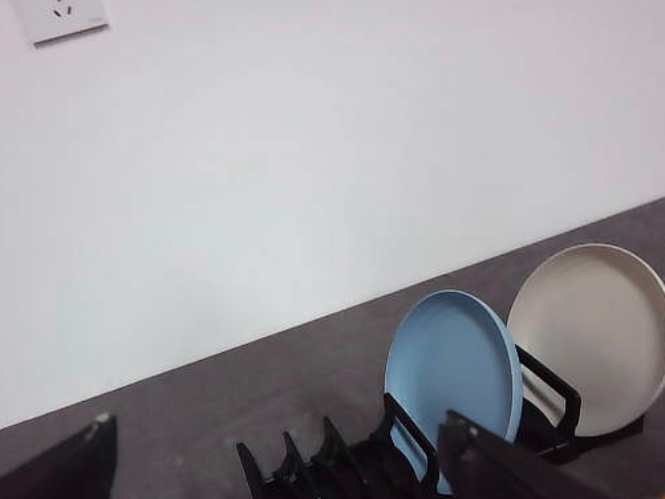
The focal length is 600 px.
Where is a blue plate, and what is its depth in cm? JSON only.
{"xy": [454, 370], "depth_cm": 61.9}
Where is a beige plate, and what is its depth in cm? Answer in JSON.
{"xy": [595, 337], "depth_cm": 62.7}
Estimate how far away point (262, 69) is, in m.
0.761
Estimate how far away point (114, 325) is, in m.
0.863
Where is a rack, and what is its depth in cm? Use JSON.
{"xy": [349, 497], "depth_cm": 61.4}
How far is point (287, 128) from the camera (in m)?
0.801
